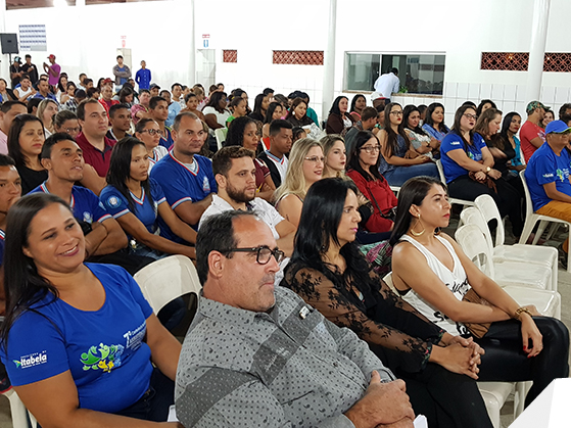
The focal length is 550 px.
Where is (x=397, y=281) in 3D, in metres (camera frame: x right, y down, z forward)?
(0.47, 0.28, 2.26)

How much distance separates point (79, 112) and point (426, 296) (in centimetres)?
306

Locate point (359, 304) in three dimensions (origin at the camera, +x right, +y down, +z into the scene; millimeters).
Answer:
(273, 337, 2012)

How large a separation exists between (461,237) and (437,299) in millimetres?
608

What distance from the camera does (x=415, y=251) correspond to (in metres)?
2.20

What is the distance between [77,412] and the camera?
1497mm

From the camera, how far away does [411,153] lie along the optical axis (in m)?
5.29

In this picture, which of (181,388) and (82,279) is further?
(82,279)

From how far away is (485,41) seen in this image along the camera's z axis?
326 inches

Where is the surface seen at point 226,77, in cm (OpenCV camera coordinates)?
(-128, -298, 1197)

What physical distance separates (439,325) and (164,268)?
1127 millimetres

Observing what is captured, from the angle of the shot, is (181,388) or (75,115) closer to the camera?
(181,388)

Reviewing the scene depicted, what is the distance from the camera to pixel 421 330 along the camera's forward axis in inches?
80.7

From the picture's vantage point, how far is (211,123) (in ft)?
23.4

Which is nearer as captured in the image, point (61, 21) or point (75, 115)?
point (75, 115)

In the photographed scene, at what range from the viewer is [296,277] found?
1.93m

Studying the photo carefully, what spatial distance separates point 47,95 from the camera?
947 centimetres

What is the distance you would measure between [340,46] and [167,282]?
8.65 m

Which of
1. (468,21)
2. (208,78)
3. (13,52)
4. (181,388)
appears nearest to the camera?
(181,388)

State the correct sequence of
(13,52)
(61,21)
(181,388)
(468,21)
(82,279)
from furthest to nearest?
(61,21) > (13,52) > (468,21) > (82,279) > (181,388)

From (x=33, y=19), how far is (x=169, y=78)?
5.79m

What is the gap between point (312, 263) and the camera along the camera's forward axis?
196 cm

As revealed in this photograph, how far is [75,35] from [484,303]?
45.7 feet
